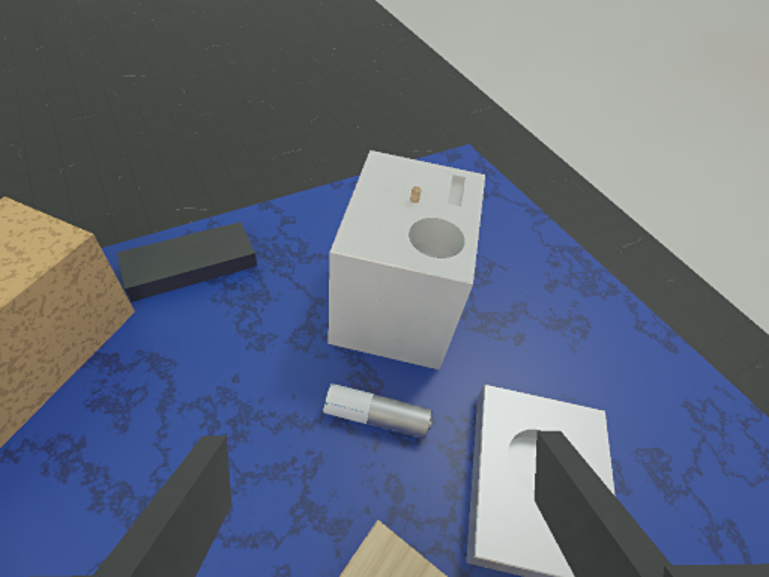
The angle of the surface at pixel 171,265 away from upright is 90 deg.
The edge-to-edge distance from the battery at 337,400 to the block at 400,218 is 3 cm.
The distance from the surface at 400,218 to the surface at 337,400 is 9 cm.
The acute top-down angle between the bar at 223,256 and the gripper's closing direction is 26 deg.
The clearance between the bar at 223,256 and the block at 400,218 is 6 cm.
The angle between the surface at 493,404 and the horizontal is 0 deg.
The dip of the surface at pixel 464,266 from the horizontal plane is 0 deg.
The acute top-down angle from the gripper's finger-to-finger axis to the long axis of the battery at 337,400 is 14 deg.
